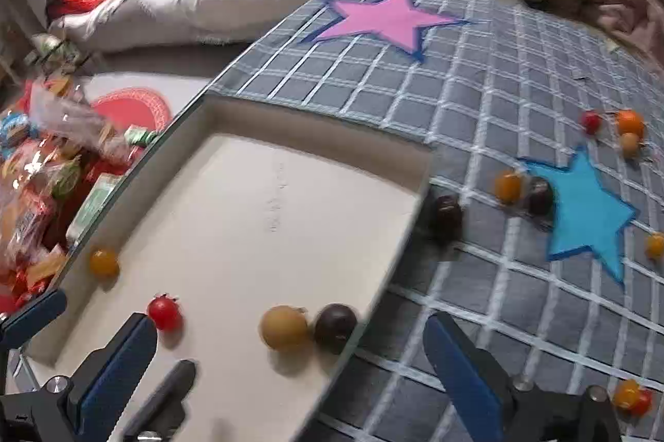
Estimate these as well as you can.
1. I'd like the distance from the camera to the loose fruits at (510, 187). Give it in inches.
Around 7 inches
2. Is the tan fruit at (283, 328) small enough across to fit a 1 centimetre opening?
No
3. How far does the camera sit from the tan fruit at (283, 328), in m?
Around 0.16 metres
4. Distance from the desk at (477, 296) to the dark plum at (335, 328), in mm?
Around 89 millimetres
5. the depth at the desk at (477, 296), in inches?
Around 6 inches
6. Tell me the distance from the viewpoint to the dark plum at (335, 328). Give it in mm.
Around 153 millimetres
